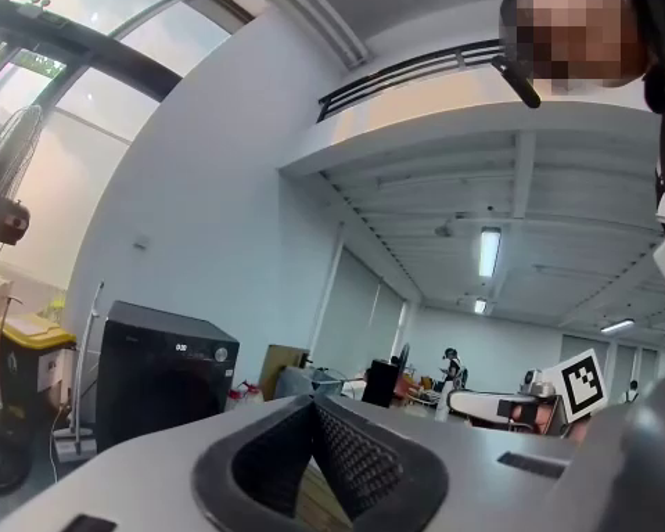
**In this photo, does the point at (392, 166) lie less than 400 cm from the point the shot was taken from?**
Yep.

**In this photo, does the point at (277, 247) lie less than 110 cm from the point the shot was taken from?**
Nope.

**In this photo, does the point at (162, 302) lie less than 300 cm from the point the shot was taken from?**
Yep.

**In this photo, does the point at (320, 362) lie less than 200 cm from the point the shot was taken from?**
Nope.

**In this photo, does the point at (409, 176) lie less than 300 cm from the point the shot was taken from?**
Yep.

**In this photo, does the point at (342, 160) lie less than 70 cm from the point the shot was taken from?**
Nope.

